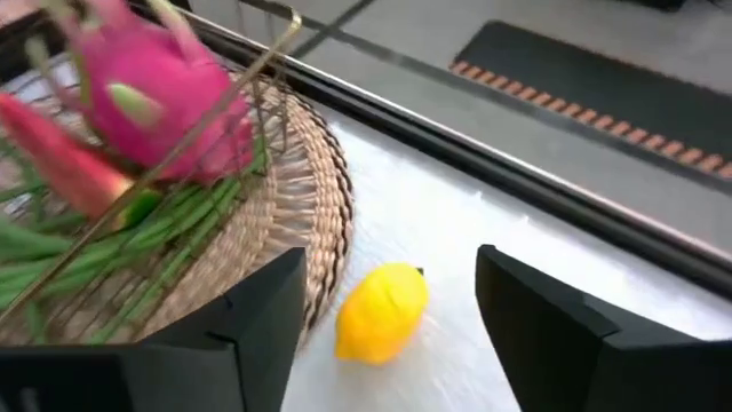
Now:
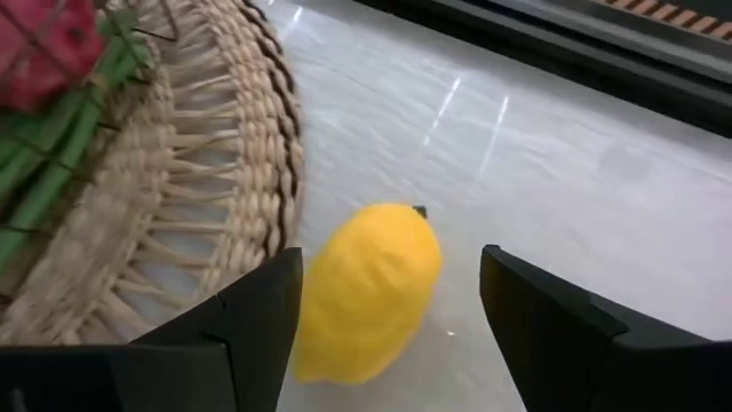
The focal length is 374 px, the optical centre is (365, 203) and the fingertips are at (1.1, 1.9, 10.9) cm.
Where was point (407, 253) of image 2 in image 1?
[410, 291]
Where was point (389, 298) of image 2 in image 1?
[396, 313]
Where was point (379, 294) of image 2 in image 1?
[390, 310]
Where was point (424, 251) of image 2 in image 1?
[420, 291]
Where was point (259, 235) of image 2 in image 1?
[320, 275]
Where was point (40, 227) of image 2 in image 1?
[192, 254]
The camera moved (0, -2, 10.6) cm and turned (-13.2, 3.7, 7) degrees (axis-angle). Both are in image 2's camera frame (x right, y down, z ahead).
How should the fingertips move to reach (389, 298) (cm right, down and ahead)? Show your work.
Match in image 1: (396, 313)
Lens distortion: small
Corrected for the turn = (396, 313) rotated by (13.2, -3.7, -7) degrees = (378, 221)
Shift in y = 221 - 298 = -77 px
Pixels from centre = 221 - 203 = 18 px
Depth = (focal length · move down - pixels from centre · move ahead) / shift = (374 · (-2) - 18 · 10.6) / (-77) = (-748 - 190.8) / (-77) = -938.8 / (-77) = 12.2 cm
Right of the camera = (x - centre x) · depth / focal length = (389 - 365) · 12.2 / 374 = 0.8 cm
Down from the camera = (y - centre y) · depth / focal length = (298 - 203) · 12.2 / 374 = 3.1 cm
From the fingertips = (right, down, depth) - fingertips = (0.8, 3.1, 12.2) - (1.1, 1.9, 10.9) = (-0.3, 1.2, 1.3) cm
Would the fingertips close on that exact spot? maybe
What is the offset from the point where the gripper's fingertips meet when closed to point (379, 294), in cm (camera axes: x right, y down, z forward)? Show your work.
Match in image 1: (390, 310)
Lens distortion: small
Corrected for the turn = (390, 310) rotated by (13.2, -3.7, -7) degrees = (372, 219)
Shift in y = 219 - 294 = -75 px
Pixels from centre = 219 - 203 = 16 px
Depth = (focal length · move down - pixels from centre · move ahead) / shift = (374 · (-2) - 16 · 10.6) / (-75) = (-748 - 169.6) / (-75) = -917.6 / (-75) = 12.2 cm
Right of the camera = (x - centre x) · depth / focal length = (379 - 365) · 12.2 / 374 = 0.5 cm
Down from the camera = (y - centre y) · depth / focal length = (294 - 203) · 12.2 / 374 = 3.0 cm
From the fingertips = (right, down, depth) - fingertips = (0.5, 3.0, 12.2) - (1.1, 1.9, 10.9) = (-0.6, 1.1, 1.3) cm
Would the fingertips close on that exact spot? maybe
